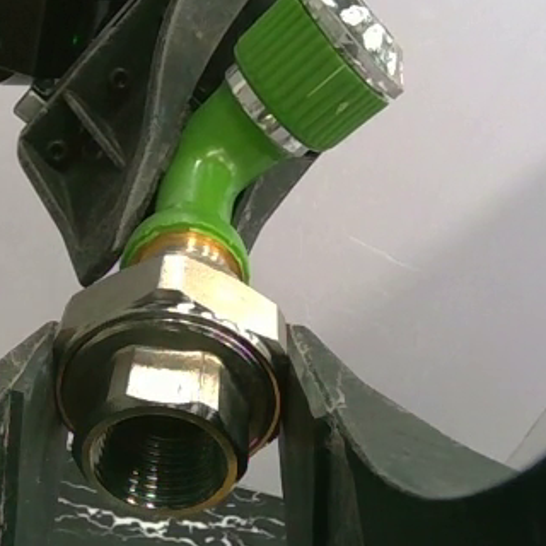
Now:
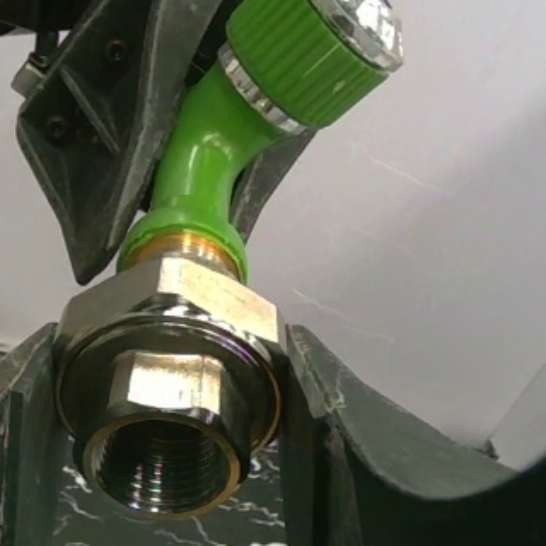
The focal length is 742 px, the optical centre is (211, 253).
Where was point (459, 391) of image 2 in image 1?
hidden
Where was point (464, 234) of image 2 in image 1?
[438, 314]
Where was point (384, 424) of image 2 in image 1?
on the gripper
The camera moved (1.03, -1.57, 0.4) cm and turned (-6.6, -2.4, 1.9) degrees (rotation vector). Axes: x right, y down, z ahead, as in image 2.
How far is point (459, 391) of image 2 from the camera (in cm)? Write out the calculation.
In image 1: hidden, so can't triangulate
Depth ≈ 99.4 cm
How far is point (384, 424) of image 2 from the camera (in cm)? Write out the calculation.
In image 1: it moves with the camera, so can't triangulate
Depth ≈ 9.1 cm
